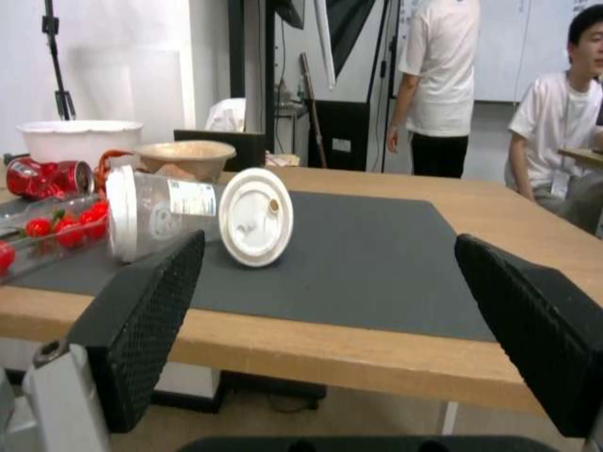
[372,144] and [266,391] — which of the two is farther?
[372,144]

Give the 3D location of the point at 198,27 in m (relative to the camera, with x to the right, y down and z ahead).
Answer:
(-0.290, -0.416, 0.839)

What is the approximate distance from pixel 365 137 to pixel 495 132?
1174 mm

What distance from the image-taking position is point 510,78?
224.5 cm

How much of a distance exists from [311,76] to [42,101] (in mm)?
2032

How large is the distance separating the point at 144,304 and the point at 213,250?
32.5cm

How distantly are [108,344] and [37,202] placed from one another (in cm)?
62.6

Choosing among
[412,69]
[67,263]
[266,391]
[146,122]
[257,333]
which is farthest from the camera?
[412,69]

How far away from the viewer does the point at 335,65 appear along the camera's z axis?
49.39 inches

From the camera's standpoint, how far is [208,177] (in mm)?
571

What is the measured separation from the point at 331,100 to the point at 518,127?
1470mm

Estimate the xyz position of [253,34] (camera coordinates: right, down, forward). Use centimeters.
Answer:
(-19.1, -55.9, 116.9)

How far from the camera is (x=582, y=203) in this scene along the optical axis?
1401 mm

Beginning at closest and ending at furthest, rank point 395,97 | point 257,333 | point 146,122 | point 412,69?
1. point 257,333
2. point 146,122
3. point 412,69
4. point 395,97

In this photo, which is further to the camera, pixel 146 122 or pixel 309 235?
pixel 146 122

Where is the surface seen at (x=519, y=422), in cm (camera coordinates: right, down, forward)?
(81.7, 55.2, 114.8)

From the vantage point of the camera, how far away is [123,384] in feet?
0.213

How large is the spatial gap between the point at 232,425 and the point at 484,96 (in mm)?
2408

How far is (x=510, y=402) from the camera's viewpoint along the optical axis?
0.218m

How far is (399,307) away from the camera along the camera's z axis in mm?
293

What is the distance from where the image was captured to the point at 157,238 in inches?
13.61

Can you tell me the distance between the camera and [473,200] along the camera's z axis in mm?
614

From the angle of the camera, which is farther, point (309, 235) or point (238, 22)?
point (238, 22)
